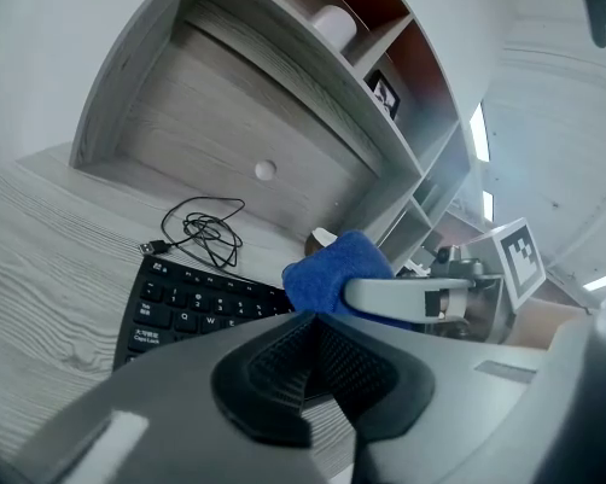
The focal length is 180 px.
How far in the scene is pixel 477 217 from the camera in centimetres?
393.8

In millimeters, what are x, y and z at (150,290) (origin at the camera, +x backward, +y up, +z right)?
(-114, -38, -114)

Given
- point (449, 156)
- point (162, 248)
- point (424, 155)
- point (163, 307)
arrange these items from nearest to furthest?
point (163, 307) → point (162, 248) → point (424, 155) → point (449, 156)

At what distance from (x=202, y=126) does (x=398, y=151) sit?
43.7 centimetres

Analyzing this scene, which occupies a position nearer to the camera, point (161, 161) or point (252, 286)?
point (252, 286)

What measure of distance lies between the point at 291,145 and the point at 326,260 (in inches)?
12.88

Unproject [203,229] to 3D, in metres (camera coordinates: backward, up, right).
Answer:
(-0.244, 0.015, -0.143)

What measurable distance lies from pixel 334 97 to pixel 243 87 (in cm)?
19.2

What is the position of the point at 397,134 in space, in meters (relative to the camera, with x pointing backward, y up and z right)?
(-0.303, 0.217, 0.192)

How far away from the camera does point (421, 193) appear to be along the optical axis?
55.2cm

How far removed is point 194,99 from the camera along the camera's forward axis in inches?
10.09

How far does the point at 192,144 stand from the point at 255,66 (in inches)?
7.78

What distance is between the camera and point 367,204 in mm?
526

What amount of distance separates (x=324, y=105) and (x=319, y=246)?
0.313 m

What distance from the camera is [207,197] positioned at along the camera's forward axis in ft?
1.170

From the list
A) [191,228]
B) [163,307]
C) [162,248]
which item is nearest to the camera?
[163,307]

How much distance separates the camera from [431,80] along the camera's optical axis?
286 mm

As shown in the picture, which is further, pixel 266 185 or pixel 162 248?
pixel 266 185

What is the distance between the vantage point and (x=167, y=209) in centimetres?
24.0

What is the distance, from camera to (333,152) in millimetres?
427

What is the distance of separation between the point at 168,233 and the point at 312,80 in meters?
0.380

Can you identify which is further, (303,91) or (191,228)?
(303,91)

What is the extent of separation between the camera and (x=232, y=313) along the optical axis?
150 millimetres
